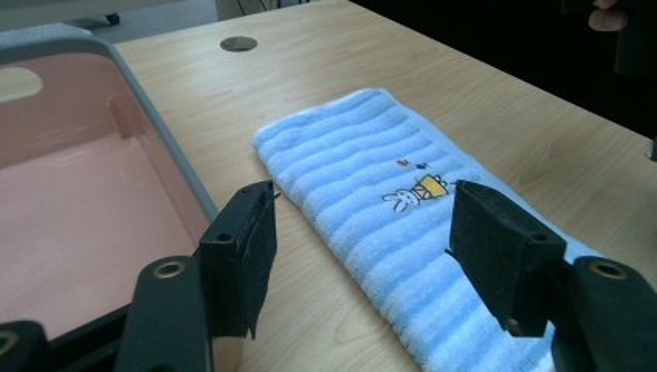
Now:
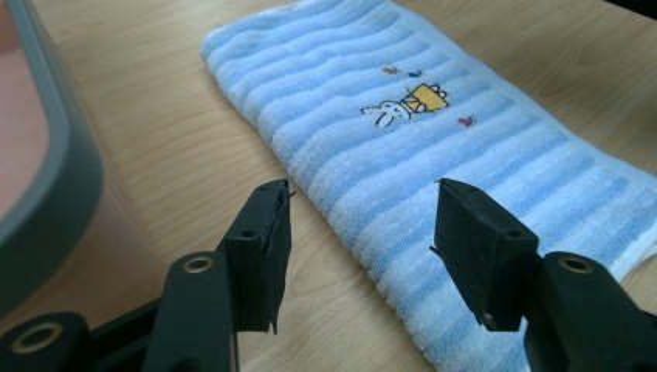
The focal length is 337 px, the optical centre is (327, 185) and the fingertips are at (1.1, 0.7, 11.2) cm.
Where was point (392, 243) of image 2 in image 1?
[411, 305]
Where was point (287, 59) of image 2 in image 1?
[322, 152]
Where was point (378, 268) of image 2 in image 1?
[402, 324]
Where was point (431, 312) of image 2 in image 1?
[441, 358]
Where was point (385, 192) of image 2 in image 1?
[404, 266]
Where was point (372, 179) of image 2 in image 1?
[394, 254]
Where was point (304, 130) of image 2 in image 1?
[341, 214]
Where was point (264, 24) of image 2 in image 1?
[303, 121]
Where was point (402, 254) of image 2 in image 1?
[418, 314]
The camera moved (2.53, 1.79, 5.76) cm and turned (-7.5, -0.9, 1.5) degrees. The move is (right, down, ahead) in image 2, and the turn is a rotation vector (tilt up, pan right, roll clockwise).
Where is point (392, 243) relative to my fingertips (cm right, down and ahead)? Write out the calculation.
Match in image 1: (411, 305)
Lens distortion: small
With the camera's turn undone = (411, 305) rotated by (7.5, 0.9, -1.5) degrees = (416, 255)
Parallax in x = 416 − 392 = 24 px
Pixels from centre = 416 − 327 = 89 px
Depth = (focal length × move right − pixels from centre × move ahead) ÷ parallax = (337 × 2.53 − 89 × 5.76) ÷ 24 = (852.61 − 512.64) ÷ 24 = 339.97 ÷ 24 = 14.2 cm
Right of the camera = (x − centre x) × depth ÷ focal length = (392 − 327) × 14.2 ÷ 337 = 2.7 cm
Down from the camera = (y − centre y) × depth ÷ focal length = (243 − 185) × 14.2 ÷ 337 = 2.4 cm
From the fingertips = (right, down, depth) − fingertips = (2.7, 2.4, 14.2) − (1.1, 0.7, 11.2) = (1.6, 1.7, 3.0) cm
Between the fingers? no
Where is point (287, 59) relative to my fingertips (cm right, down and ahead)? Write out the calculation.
Match in image 1: (322, 152)
Lens distortion: small
With the camera's turn undone = (322, 152) rotated by (7.5, 0.9, -1.5) degrees = (326, 107)
Parallax in y = 107 − 59 = 48 px
Pixels from centre = 107 − 185 = -78 px
Depth = (focal length × move down − pixels from centre × move ahead) ÷ parallax = (337 × 1.79 − (-78) × 5.76) ÷ 48 = (603.23 − (-449.28)) ÷ 48 = 1052.51 ÷ 48 = 21.9 cm
Right of the camera = (x − centre x) × depth ÷ focal length = (287 − 327) × 21.9 ÷ 337 = -2.6 cm
Down from the camera = (y − centre y) × depth ÷ focal length = (59 − 185) × 21.9 ÷ 337 = -8.2 cm
From the fingertips = (right, down, depth) − fingertips = (-2.6, -8.2, 21.9) − (1.1, 0.7, 11.2) = (-3.7, -8.9, 10.7) cm
Between the fingers? no
